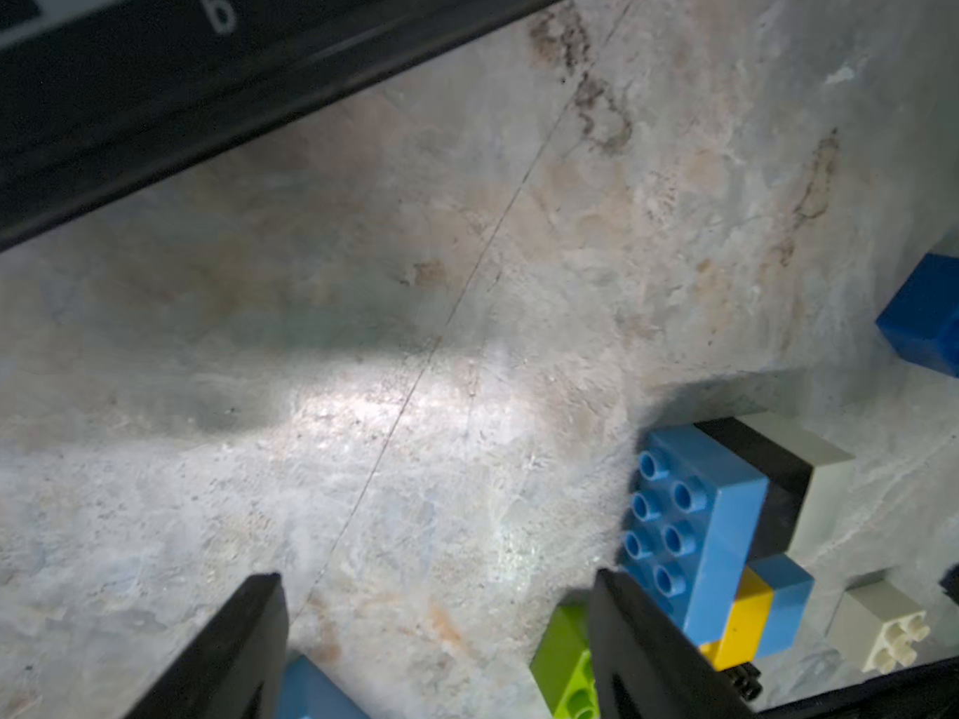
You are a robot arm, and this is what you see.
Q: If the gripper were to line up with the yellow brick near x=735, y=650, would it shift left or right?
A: Right.
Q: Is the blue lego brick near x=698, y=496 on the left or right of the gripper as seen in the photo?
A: Right.
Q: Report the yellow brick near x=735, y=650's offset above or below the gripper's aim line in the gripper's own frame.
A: Down 9.0 centimetres.
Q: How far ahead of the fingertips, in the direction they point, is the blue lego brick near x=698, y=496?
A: 4.4 centimetres.
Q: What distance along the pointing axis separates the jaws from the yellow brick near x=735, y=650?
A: 4.2 centimetres.
